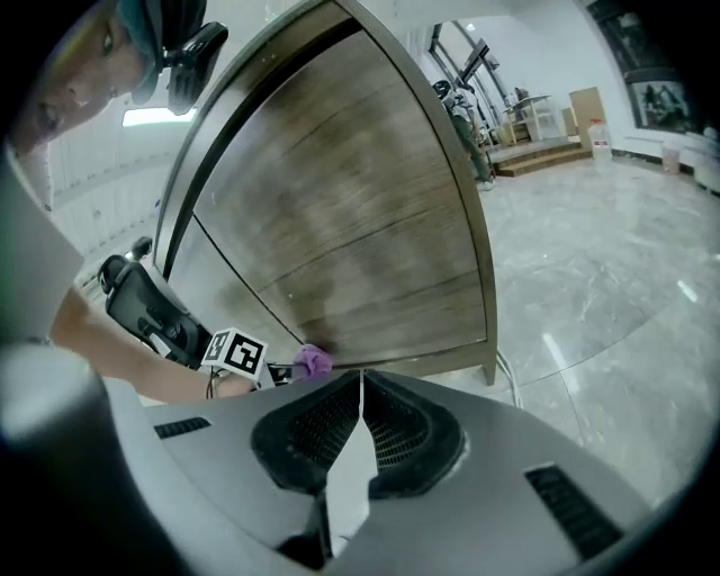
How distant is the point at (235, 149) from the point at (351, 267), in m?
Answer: roughly 0.230 metres
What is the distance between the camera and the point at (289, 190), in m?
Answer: Close to 0.184 metres.
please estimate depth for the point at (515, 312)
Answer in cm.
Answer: It's roughly 45.0 centimetres from the lens.
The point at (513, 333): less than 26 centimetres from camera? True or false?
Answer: False.
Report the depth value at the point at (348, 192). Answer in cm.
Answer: The camera is 17.5 centimetres from the point at (348, 192).
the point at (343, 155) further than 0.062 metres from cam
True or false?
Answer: True.
